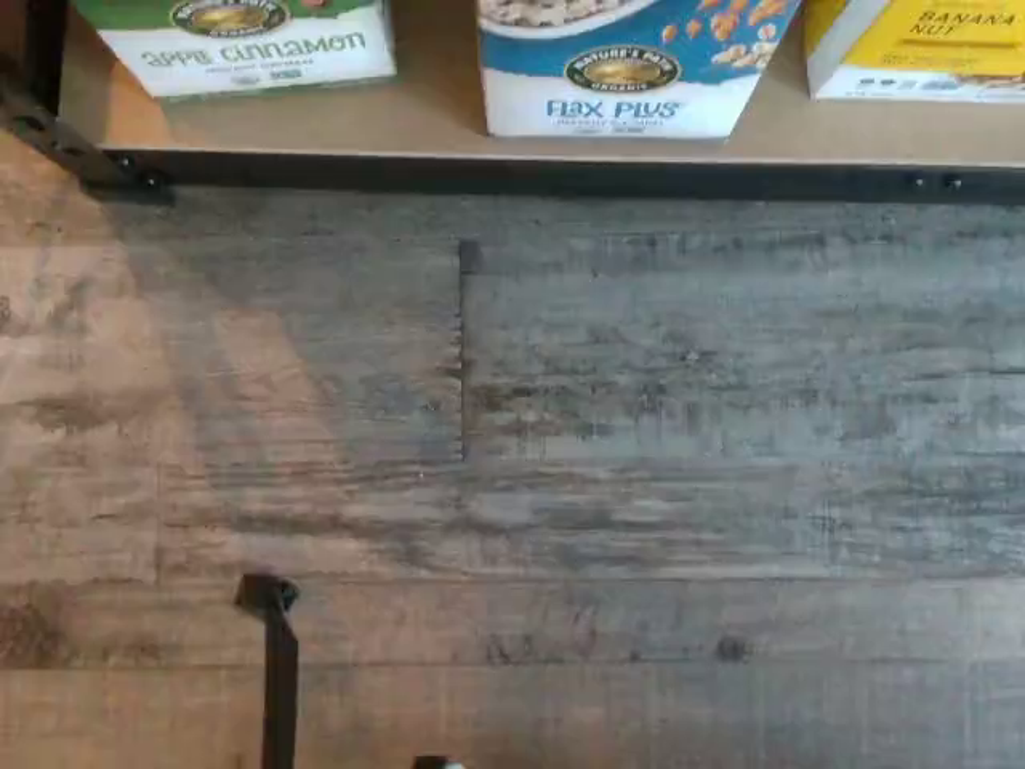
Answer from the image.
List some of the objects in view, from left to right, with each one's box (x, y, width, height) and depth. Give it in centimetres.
1. green cereal box: [75, 0, 321, 98]; 44.6 cm
2. blue cereal box: [477, 0, 322, 139]; 41.9 cm
3. yellow cereal box: [806, 0, 219, 103]; 44.2 cm

